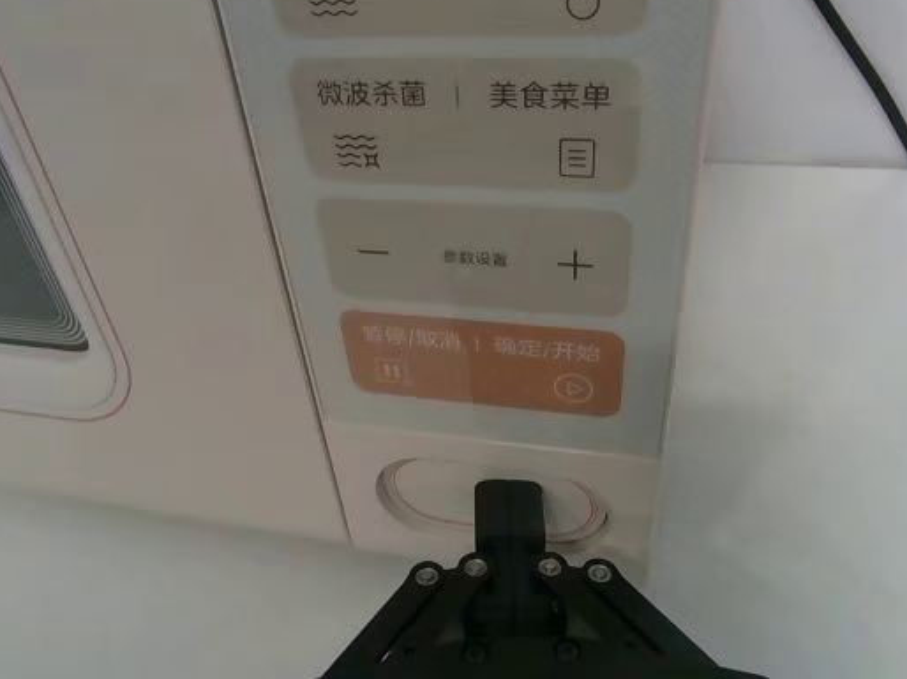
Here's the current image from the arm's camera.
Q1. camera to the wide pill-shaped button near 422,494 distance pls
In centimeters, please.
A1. 17.2

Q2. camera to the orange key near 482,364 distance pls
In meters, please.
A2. 0.143

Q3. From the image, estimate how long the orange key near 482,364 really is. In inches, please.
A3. 2.3

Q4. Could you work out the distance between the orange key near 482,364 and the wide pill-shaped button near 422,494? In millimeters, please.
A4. 49

